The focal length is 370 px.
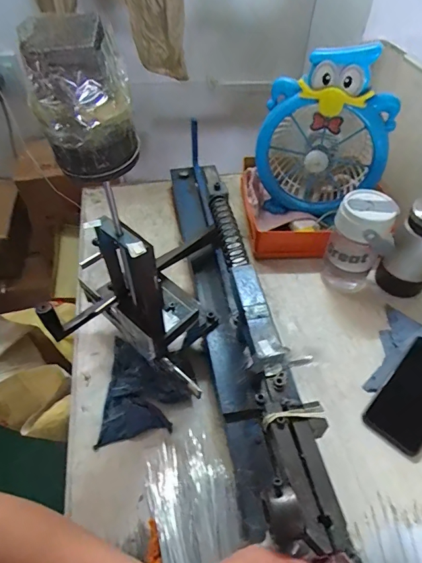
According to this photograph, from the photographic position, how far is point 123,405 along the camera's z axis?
0.507 metres

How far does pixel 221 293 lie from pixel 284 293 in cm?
13.2

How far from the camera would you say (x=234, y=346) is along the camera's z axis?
1.708 feet

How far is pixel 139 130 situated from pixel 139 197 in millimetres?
394

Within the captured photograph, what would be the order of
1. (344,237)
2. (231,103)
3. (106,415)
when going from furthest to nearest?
1. (231,103)
2. (344,237)
3. (106,415)

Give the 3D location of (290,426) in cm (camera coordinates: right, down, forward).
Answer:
(7.1, 12.9, 33.3)

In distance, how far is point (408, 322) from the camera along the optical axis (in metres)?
0.600

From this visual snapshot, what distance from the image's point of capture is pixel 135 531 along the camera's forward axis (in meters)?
0.410

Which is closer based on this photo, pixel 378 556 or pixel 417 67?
pixel 378 556

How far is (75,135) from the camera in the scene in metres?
0.234

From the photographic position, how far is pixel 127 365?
530 millimetres

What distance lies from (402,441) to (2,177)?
1281mm

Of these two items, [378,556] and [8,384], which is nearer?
[378,556]

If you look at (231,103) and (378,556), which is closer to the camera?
(378,556)

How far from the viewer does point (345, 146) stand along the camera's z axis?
0.779 m

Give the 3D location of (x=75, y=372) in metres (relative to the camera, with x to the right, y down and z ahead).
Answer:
(-0.200, 0.134, 0.552)

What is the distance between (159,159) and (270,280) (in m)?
0.817

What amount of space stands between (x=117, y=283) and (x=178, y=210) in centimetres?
37.0

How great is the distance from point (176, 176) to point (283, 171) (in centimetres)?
22.9

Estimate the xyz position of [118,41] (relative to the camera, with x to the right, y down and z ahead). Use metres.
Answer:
(-0.192, -0.499, 0.778)

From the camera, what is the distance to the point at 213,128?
1.106 meters

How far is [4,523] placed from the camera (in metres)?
0.293

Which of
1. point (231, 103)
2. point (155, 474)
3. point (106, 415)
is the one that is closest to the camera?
point (155, 474)
